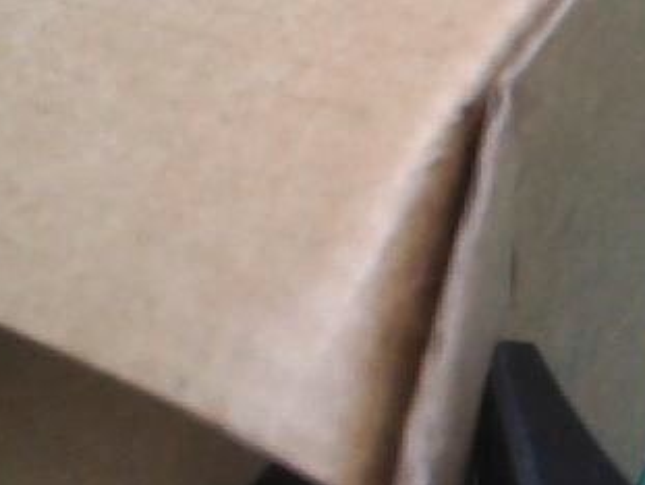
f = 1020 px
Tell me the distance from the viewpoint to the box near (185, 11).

9.9 centimetres

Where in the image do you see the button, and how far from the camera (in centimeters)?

Not in view

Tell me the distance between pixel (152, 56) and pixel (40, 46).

1.1 centimetres

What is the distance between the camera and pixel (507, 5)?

9.5 centimetres

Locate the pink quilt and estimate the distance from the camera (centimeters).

No pink quilt in this image

